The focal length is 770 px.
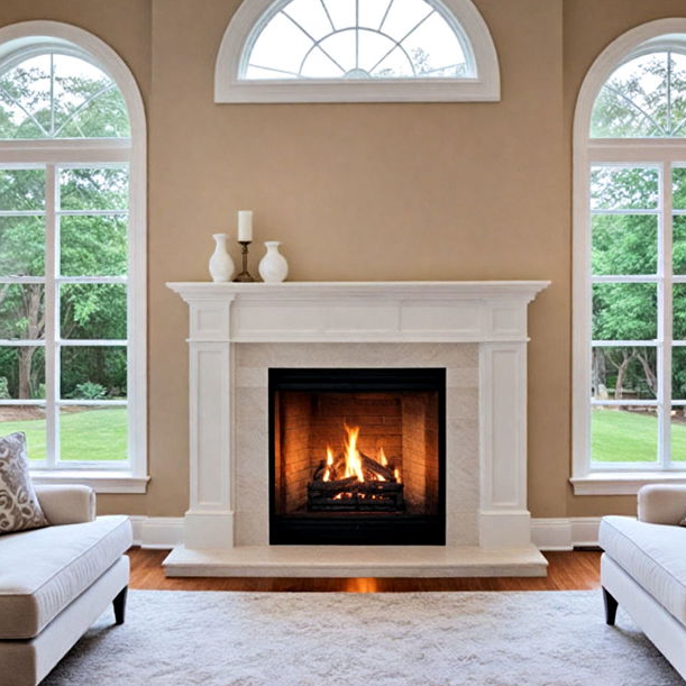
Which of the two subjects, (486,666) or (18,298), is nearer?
(486,666)

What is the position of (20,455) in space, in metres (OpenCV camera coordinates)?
(-1.36, 0.47, 3.28)

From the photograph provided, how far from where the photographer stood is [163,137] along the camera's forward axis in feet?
14.4

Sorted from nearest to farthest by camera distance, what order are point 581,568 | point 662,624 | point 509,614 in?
point 662,624
point 509,614
point 581,568

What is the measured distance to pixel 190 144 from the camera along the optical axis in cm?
438

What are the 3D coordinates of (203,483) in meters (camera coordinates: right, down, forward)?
(-0.77, 0.77, 4.26)

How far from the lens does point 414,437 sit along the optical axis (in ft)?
14.6

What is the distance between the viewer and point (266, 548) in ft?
14.0

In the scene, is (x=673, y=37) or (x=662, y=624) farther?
(x=673, y=37)

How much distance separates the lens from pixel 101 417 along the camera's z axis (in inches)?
187

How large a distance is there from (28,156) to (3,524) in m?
2.54

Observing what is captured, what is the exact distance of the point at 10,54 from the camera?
15.5 feet

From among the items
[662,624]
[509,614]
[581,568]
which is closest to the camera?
[662,624]

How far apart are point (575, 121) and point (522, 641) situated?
2.90 metres

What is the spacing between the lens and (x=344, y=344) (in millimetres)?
4299

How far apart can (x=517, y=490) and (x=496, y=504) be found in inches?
5.4

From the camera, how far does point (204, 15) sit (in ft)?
14.2

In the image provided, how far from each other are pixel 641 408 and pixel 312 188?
7.85ft

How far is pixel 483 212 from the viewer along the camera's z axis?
4335 millimetres

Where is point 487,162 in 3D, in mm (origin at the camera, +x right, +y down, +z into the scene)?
(826, -1031, 4328)

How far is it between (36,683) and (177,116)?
3046 millimetres

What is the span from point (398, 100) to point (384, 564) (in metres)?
2.55

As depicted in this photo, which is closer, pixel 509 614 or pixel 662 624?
pixel 662 624
